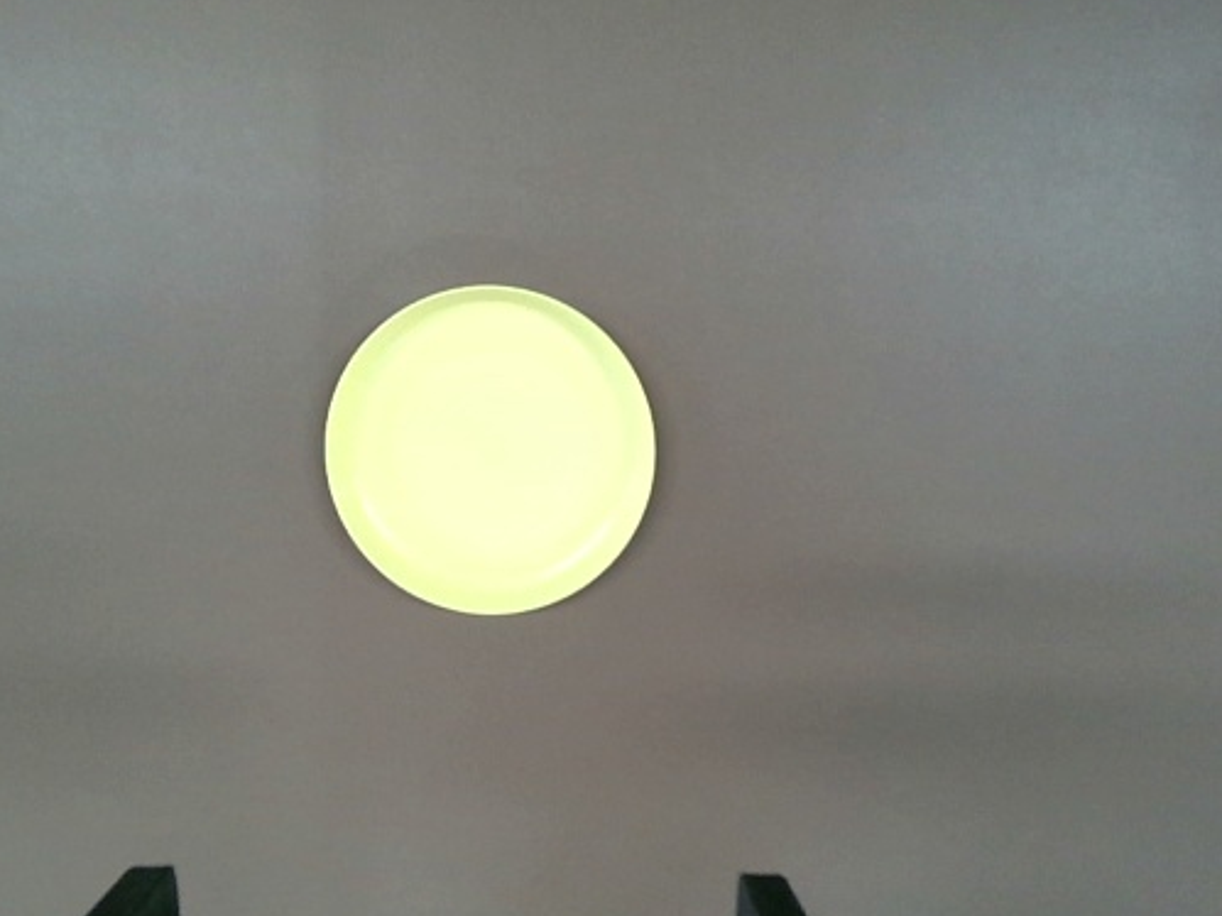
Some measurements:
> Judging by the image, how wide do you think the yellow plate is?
roughly 7.3 inches
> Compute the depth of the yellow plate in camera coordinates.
roughly 21.5 inches
